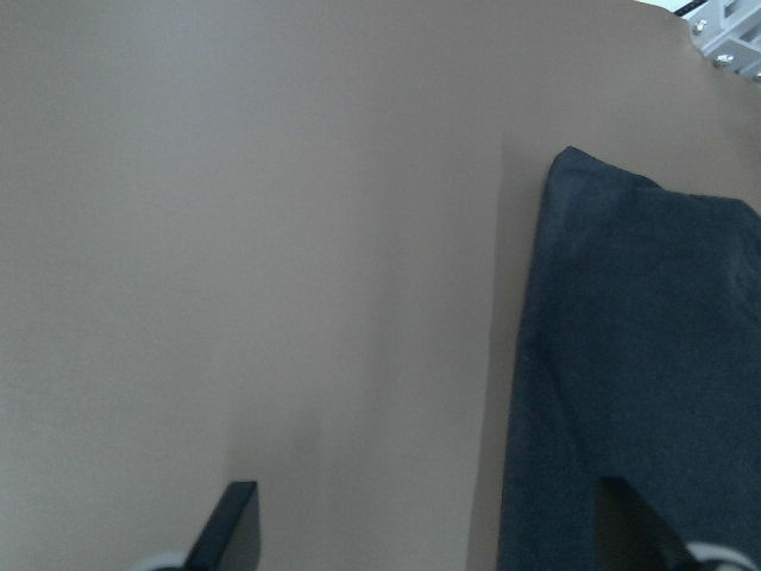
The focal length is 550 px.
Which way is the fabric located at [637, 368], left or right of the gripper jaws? Right, judging by the image.
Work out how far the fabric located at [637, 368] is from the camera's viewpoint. About 10.4 inches.
